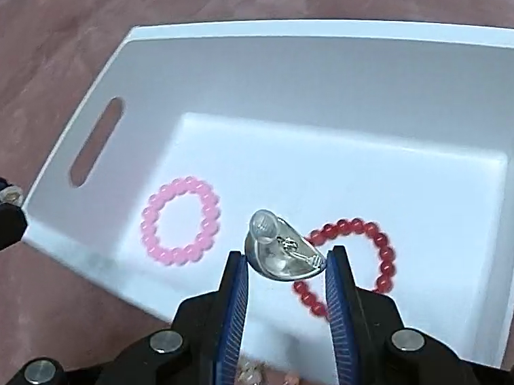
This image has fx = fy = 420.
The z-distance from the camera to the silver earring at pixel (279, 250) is 12 cm.
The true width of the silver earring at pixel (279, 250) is 2 cm.
